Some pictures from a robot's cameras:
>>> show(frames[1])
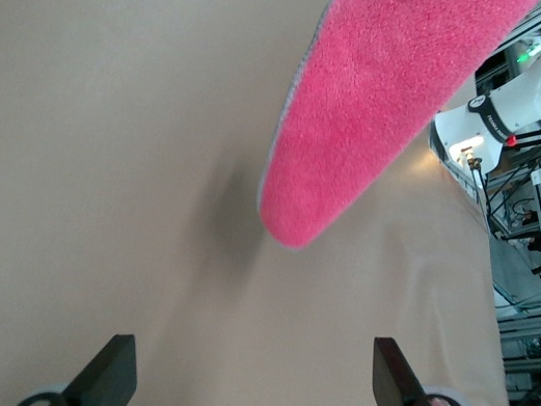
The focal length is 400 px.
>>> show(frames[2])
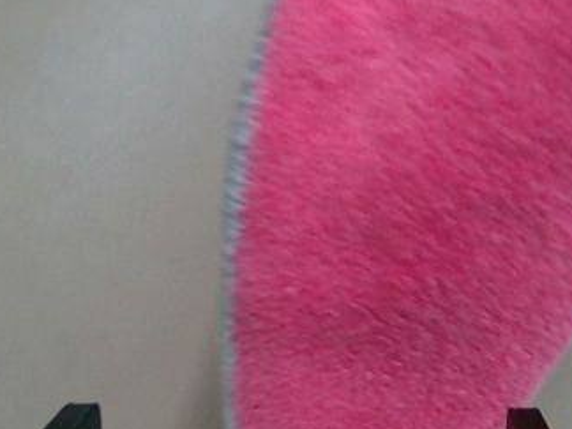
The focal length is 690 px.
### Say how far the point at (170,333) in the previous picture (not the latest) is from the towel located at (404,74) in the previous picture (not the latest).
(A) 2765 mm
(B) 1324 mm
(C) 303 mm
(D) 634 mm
C

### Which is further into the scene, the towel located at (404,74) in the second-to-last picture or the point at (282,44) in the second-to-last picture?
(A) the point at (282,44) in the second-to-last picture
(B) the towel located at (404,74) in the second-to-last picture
A

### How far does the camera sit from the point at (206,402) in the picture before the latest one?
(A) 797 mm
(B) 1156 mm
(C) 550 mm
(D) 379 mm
D

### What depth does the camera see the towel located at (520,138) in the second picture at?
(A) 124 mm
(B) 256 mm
A

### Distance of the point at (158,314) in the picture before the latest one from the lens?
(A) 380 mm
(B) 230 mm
A

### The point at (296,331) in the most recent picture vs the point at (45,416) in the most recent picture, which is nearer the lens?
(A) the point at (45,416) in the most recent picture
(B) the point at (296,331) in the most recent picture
B

